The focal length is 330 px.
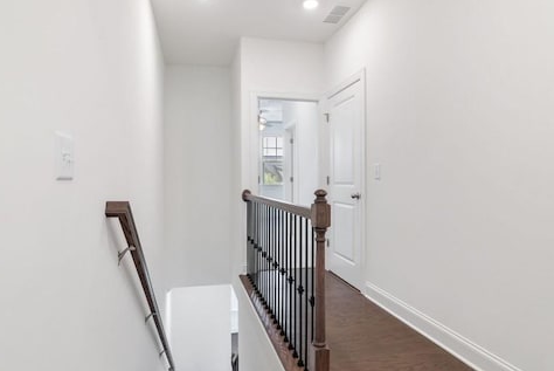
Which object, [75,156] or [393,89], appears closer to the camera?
[75,156]

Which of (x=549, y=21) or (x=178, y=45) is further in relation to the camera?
(x=178, y=45)

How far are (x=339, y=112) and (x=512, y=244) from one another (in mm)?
2188

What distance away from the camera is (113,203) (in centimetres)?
146

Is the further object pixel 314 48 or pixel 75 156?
pixel 314 48

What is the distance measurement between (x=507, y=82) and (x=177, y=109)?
3997mm

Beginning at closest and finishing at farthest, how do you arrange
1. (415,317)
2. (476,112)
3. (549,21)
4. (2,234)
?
(2,234) < (549,21) < (476,112) < (415,317)

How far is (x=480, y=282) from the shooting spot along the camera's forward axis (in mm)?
1875

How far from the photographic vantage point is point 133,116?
85.5 inches

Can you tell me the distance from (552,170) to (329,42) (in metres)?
2.83

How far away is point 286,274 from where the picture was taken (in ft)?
7.13

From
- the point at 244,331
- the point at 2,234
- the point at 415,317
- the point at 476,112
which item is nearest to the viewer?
the point at 2,234

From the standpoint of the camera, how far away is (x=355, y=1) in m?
3.00

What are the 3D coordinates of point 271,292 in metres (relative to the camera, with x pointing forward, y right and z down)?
(2.73, -0.05, 0.87)

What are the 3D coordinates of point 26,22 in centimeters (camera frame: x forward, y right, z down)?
(71, -57, -37)

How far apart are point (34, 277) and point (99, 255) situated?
0.57 meters

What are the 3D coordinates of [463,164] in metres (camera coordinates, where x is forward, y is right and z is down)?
(1.98, 1.10, -0.13)

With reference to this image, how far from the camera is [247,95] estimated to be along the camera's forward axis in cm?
369

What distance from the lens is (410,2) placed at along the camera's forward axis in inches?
94.5

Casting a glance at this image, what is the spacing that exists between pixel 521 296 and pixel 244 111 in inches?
115

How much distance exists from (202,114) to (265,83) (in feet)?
4.62

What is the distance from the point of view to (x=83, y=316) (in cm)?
112

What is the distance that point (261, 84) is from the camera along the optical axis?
372cm
